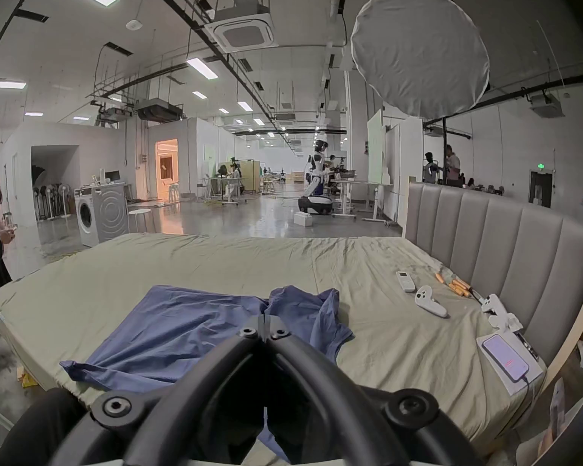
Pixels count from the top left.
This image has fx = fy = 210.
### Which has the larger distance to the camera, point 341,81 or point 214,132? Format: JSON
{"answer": "point 214,132"}

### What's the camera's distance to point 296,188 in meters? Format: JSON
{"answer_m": 7.14}

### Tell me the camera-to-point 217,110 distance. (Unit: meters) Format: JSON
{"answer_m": 6.98}

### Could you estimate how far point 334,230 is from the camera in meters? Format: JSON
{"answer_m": 3.32}

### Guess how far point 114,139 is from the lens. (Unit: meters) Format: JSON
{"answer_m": 5.52}

